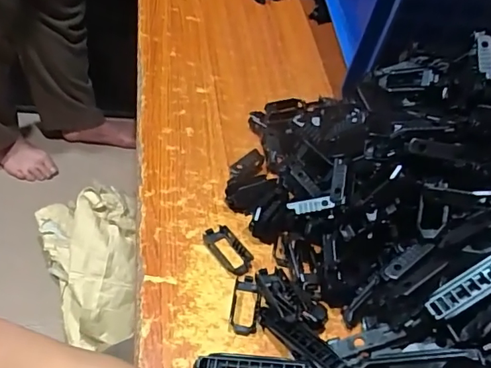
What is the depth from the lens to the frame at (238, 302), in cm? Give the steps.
Edge pixels: (248, 276), (242, 335)
Physical size across the view ≈ 4.8 cm
Size in the image = sqrt((248 - 242)^2 + (335 - 276)^2) = 59 px
Focal length ≈ 490 px
Distance = focal length * physical size / size in the image = 490 * 4.8 / 59 = 39.9 cm
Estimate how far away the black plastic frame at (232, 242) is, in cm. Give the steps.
Edge pixels: (209, 228), (248, 271)
Physical size across the view ≈ 5.1 cm
Size in the image = sqrt((248 - 209)^2 + (271 - 228)^2) = 58 px
Distance = focal length * physical size / size in the image = 490 * 5.1 / 58 = 43.1 cm
